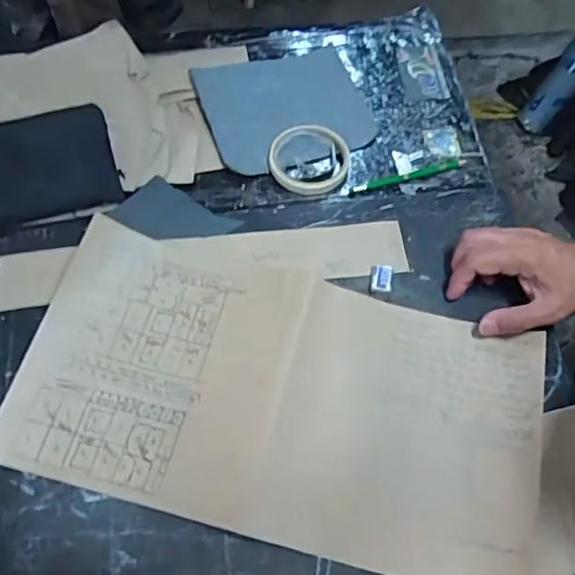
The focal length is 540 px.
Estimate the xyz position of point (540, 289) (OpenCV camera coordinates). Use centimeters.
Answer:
(22.4, 0.2, 47.8)

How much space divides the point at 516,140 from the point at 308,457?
1.72 m

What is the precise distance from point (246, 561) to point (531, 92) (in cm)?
190.6

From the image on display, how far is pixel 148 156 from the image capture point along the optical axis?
2.002ft

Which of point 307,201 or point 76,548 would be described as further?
point 307,201

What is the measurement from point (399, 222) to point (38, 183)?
0.37m

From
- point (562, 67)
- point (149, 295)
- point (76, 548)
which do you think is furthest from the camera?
point (562, 67)

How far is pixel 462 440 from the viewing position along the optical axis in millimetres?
450

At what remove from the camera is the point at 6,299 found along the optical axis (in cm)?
51.0

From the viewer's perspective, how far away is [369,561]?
1.335 feet

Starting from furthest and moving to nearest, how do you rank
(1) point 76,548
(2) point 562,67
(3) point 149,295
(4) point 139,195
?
(2) point 562,67 → (4) point 139,195 → (3) point 149,295 → (1) point 76,548

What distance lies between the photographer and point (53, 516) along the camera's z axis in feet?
1.39

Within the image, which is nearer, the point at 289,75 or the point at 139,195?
the point at 139,195

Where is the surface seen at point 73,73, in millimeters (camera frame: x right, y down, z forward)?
(-252, -252, 650)

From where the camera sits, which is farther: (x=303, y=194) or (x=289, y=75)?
(x=289, y=75)

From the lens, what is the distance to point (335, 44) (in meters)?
0.71

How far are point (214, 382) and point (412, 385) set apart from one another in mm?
175

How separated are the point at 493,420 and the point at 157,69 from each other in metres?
0.54

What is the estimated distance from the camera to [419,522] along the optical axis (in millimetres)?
419

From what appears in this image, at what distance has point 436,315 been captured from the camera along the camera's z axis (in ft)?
1.67

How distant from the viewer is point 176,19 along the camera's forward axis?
1.72 meters

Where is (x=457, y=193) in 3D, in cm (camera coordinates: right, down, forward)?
(18.2, -10.0, 58.0)

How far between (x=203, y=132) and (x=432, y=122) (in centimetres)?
27.1
